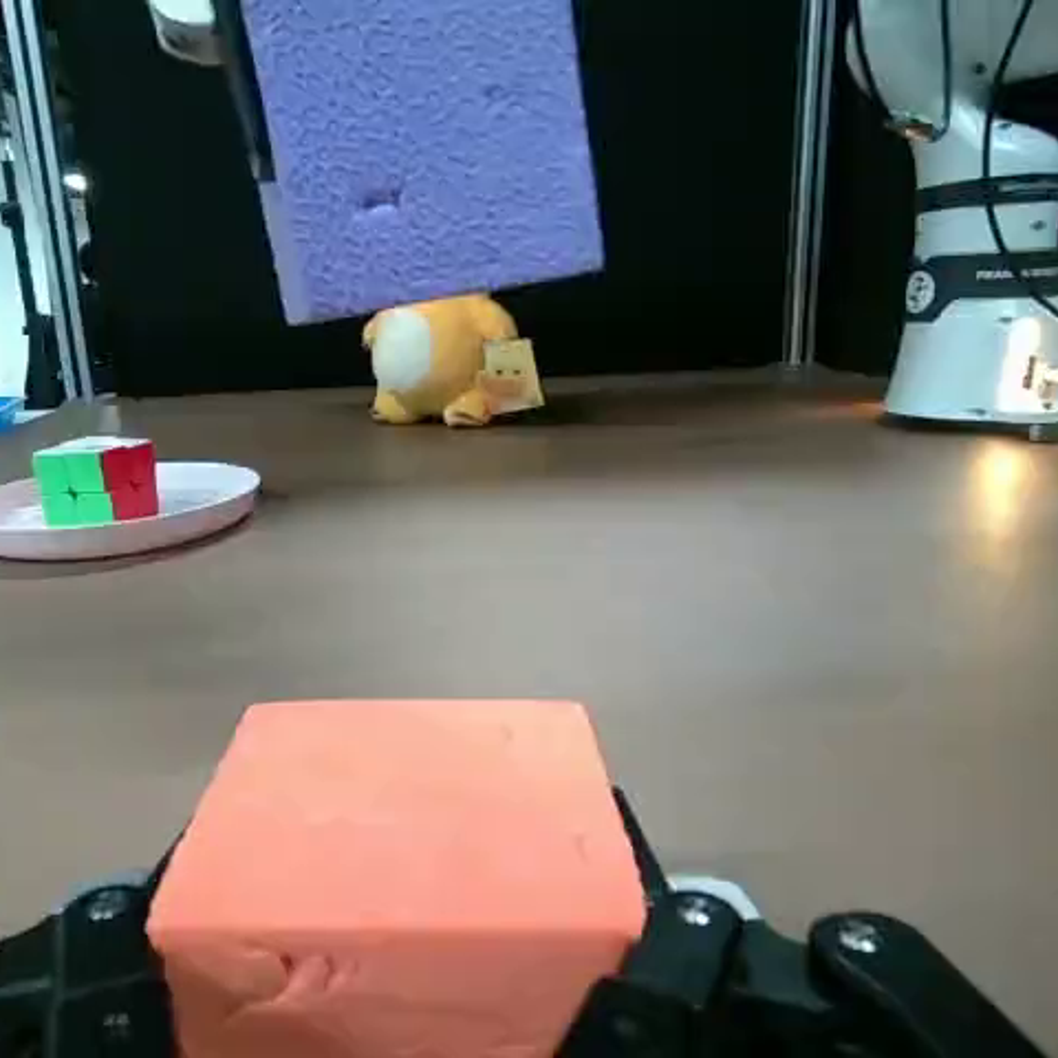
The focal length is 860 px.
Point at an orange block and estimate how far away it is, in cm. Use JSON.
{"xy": [400, 880], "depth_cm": 10.6}
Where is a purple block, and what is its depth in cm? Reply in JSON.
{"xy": [428, 126], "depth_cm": 27.7}
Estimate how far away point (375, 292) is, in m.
0.278
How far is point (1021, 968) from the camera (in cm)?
16.9
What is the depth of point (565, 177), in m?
0.278
